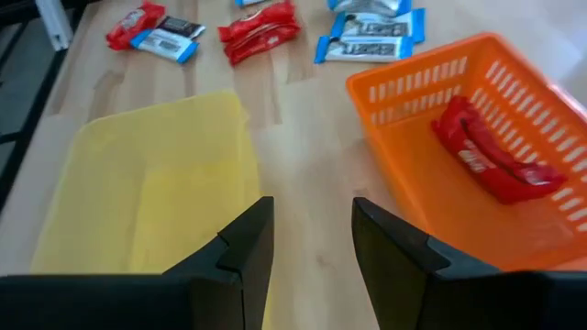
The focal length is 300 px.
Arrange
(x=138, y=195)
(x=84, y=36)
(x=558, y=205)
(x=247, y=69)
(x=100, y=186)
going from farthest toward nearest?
1. (x=84, y=36)
2. (x=247, y=69)
3. (x=138, y=195)
4. (x=100, y=186)
5. (x=558, y=205)

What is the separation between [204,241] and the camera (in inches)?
8.87

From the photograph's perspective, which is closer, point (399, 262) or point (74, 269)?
point (399, 262)

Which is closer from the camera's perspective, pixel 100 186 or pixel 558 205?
pixel 558 205

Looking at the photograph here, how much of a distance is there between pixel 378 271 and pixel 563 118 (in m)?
0.170

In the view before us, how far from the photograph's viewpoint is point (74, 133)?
1.039 ft

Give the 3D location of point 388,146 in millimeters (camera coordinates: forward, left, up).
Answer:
(236, -76, 14)

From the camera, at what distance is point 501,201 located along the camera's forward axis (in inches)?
7.73

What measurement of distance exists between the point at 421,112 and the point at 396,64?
0.178 feet

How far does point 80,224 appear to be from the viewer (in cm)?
20.0

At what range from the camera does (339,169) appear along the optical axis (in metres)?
0.238

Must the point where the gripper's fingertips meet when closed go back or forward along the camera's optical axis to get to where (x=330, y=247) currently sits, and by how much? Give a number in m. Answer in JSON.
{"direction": "forward", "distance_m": 0.099}

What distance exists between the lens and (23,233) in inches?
10.25

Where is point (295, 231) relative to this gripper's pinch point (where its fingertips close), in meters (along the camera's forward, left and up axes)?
(0.109, 0.008, -0.031)

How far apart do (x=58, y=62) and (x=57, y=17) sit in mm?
70

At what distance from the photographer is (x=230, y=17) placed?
375 mm

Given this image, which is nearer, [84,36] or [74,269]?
[74,269]

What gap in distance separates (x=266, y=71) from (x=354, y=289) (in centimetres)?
22.4

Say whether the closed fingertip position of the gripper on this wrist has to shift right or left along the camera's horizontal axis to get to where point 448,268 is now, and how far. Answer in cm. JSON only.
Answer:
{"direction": "right", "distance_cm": 2.1}

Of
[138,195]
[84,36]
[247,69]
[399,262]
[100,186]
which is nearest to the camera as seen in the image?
[399,262]

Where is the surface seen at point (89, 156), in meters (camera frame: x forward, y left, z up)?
(0.219, 0.150, 0.006)

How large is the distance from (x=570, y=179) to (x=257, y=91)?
24.9cm

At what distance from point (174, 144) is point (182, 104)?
42 millimetres

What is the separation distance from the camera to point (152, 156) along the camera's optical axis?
25.0cm

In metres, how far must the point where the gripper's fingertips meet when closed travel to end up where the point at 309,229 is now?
0.112

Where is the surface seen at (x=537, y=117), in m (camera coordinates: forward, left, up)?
(0.186, -0.155, 0.029)

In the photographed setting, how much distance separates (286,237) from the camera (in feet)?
0.713
